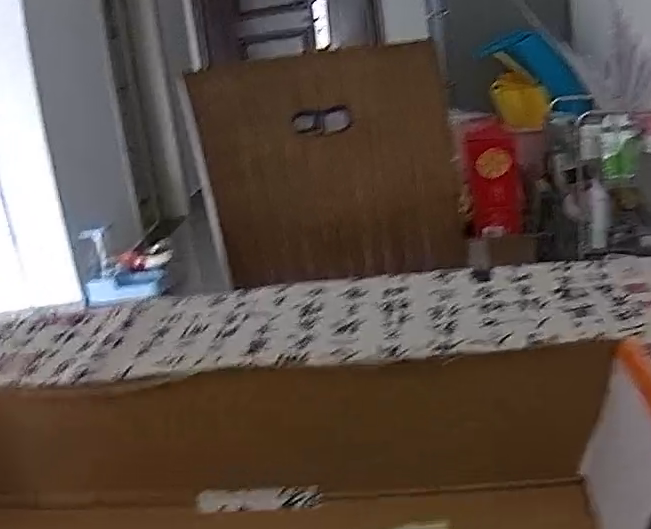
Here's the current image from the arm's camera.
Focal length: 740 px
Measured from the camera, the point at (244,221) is 109 centimetres away.
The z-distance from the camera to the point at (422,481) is 31 centimetres.
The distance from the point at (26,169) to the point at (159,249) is 68 centimetres.
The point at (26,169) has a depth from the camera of 260 centimetres.
